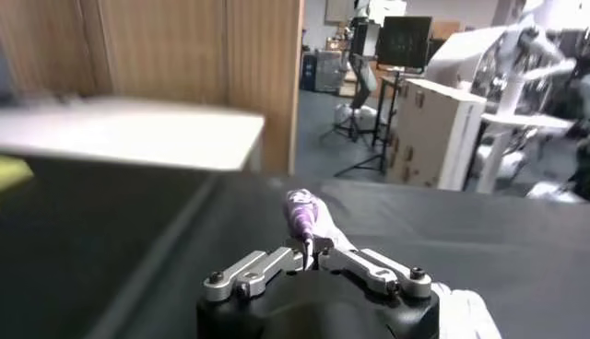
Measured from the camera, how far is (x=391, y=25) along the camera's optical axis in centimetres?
210.3

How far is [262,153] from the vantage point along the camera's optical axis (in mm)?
1264

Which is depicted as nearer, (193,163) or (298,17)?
(193,163)

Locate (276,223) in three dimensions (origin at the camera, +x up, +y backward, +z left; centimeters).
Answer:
(-8.6, -49.3, 3.2)

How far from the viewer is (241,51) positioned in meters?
1.260

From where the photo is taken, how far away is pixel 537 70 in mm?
2334

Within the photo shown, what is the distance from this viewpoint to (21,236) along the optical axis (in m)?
0.419

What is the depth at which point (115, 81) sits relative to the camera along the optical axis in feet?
4.436

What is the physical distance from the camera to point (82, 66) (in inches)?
57.47

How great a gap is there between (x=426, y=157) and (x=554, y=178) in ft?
7.607

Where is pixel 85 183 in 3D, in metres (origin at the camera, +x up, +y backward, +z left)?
(-0.025, -0.564, 0.395)

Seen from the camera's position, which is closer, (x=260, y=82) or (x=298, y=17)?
(x=298, y=17)

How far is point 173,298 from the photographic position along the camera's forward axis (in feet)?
1.122

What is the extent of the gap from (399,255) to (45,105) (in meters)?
1.261

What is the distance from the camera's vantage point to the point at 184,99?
1411mm

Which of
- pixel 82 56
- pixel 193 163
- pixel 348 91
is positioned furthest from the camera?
pixel 348 91

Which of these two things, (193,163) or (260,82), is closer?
(193,163)

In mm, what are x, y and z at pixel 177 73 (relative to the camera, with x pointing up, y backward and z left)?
(441, -1369, 537)

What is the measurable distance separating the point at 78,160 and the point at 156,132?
25.9 cm

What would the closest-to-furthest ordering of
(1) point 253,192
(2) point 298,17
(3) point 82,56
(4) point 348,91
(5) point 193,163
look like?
(1) point 253,192 → (5) point 193,163 → (2) point 298,17 → (3) point 82,56 → (4) point 348,91

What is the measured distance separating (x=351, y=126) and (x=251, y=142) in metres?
2.804

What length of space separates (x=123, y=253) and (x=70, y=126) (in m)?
0.688

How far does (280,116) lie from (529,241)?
84.7 centimetres
